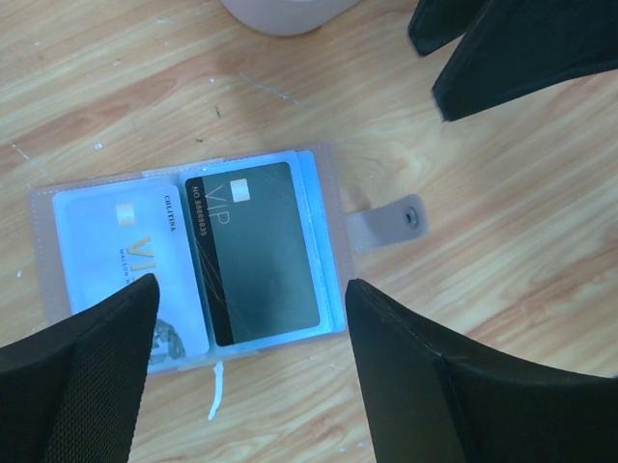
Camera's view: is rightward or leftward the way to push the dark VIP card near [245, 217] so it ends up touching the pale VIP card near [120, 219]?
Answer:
leftward
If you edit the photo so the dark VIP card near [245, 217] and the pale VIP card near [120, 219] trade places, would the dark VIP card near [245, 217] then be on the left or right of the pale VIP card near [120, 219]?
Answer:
left
